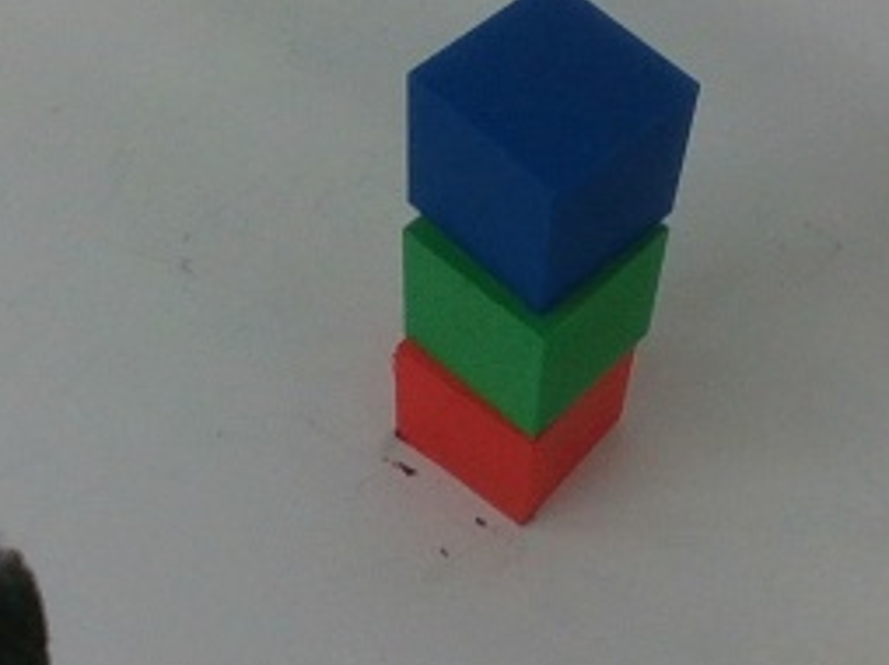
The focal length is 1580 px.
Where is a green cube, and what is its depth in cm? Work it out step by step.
Pixel: (526, 355)
Endpoints: (406, 326), (644, 329)
Span in the image = sqrt((644 - 406)^2 + (329 - 326)^2) = 238 px
Physical span: about 6.5 cm
Distance = focal length * physical span / span in the image = 1580 * 6.5 / 238 = 43.2 cm
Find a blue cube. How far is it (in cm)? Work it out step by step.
Pixel: (551, 103)
Endpoints: (457, 239), (634, 35)
Span in the image = sqrt((634 - 457)^2 + (239 - 35)^2) = 270 px
Physical span: about 6.4 cm
Distance = focal length * physical span / span in the image = 1580 * 6.4 / 270 = 37.5 cm
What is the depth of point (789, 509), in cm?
47.6
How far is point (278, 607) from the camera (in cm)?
44.9
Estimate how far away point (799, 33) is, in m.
0.60
